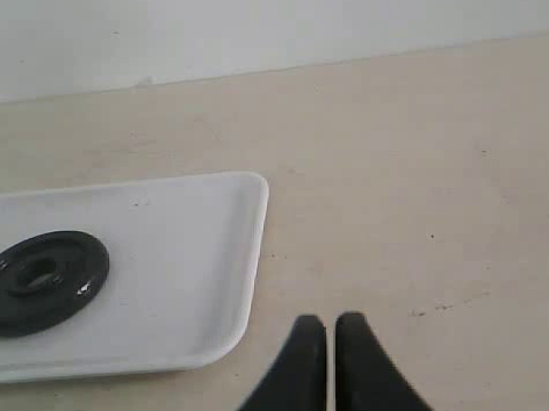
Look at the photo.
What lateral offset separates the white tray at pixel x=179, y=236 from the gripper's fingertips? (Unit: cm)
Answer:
It's 11.2 cm to the left.
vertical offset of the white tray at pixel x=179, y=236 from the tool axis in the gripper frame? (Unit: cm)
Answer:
Move 10.1 cm down.
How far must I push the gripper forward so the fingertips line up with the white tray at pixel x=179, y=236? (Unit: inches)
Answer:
11.6 in forward.
